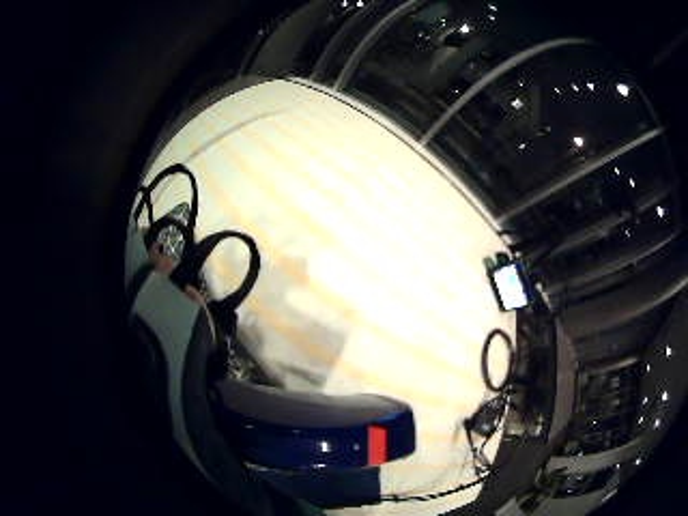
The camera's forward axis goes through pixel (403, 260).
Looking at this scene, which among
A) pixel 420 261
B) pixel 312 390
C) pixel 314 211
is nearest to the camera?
pixel 312 390

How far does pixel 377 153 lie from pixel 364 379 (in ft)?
1.57

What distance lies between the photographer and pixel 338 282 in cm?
22.2

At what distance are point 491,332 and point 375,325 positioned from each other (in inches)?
11.23

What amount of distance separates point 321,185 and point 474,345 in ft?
1.36

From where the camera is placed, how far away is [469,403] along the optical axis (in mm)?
252

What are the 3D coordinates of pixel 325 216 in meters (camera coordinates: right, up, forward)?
(-0.119, 0.067, 0.248)

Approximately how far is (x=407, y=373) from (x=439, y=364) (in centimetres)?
6.5

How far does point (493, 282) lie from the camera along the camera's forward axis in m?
0.43

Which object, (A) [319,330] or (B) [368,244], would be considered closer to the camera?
(A) [319,330]

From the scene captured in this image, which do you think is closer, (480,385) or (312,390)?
(312,390)

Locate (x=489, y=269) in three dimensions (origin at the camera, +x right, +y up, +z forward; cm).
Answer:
(23.2, -2.6, 44.2)

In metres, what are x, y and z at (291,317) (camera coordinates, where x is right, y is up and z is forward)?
(-0.128, -0.065, 0.169)

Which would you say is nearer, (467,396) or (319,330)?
(319,330)

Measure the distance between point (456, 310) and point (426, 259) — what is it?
11.7cm

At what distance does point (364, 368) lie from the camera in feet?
0.63

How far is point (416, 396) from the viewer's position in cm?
20.8

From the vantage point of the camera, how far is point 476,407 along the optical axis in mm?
253

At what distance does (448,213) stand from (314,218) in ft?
1.10

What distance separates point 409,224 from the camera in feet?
1.14

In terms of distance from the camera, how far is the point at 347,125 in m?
0.39

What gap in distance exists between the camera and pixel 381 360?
208mm

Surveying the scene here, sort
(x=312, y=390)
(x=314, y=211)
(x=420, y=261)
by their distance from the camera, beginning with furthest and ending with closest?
(x=420, y=261)
(x=314, y=211)
(x=312, y=390)
